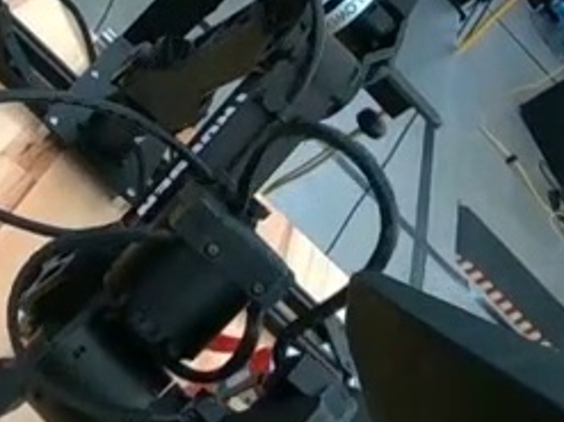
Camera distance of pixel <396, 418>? 101 mm.
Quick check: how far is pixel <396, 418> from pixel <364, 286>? 18 mm.
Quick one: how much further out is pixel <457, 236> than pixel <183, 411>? 3112 mm.
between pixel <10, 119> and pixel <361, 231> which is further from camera Pixel <361, 231>.
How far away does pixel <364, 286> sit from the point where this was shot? 108 mm.
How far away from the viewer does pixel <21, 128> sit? 701 mm.
